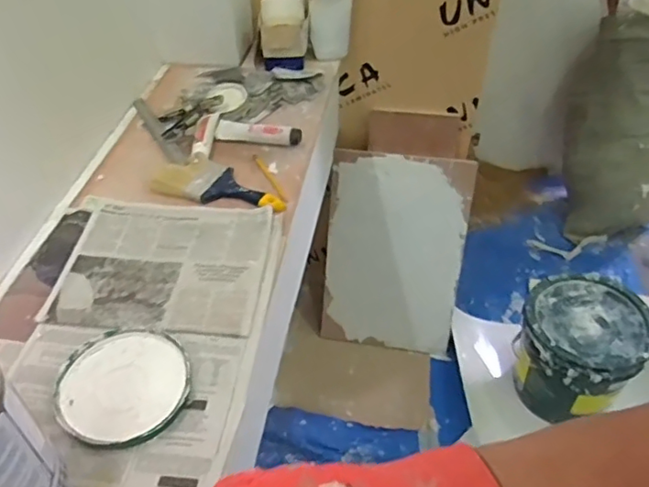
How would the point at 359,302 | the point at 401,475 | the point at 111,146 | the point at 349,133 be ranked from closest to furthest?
the point at 401,475, the point at 111,146, the point at 349,133, the point at 359,302

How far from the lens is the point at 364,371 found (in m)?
1.787

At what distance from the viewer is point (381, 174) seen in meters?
1.622

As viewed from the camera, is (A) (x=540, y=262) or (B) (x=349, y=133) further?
(A) (x=540, y=262)

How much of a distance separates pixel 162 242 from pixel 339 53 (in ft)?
2.443

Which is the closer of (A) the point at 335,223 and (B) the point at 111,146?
(B) the point at 111,146

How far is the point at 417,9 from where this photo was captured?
141.4 cm

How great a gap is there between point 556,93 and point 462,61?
0.918 meters

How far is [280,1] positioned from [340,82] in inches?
11.44

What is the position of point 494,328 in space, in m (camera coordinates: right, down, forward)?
(0.539, 0.271, 1.867)

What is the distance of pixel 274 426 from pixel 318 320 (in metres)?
0.434

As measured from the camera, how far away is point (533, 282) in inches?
82.42

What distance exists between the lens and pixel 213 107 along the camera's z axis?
3.991 ft

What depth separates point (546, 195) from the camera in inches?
94.51

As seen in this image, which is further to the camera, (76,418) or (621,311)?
(621,311)

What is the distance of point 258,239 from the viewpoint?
37.47 inches

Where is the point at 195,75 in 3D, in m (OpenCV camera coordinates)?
(-0.311, -0.404, 1.379)

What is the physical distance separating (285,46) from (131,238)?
2.010ft

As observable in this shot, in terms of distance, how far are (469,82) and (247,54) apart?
57.9 cm

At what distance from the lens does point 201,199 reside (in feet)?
3.362

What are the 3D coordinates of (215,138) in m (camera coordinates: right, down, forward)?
(-0.225, -0.216, 1.182)

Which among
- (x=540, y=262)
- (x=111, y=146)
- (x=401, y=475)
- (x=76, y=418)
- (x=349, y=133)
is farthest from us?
(x=540, y=262)

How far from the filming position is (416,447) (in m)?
1.625
